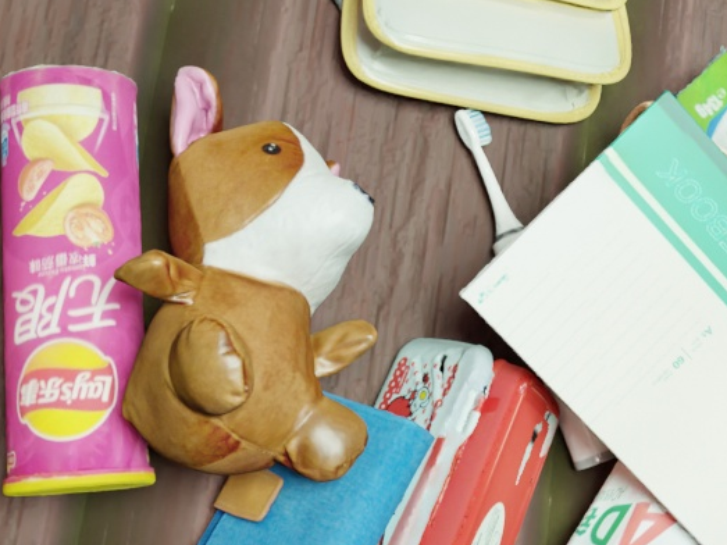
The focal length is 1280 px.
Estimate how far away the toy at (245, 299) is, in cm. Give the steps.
Opposite edges: (204, 70), (193, 470)
Real span ≈ 20.0 cm
Apparent span = sqrt((204 - 193)^2 + (470 - 70)^2) = 400 px
Depth = focal length * real span / apparent span = 1280 * 20.0 / 400 = 64.0 cm
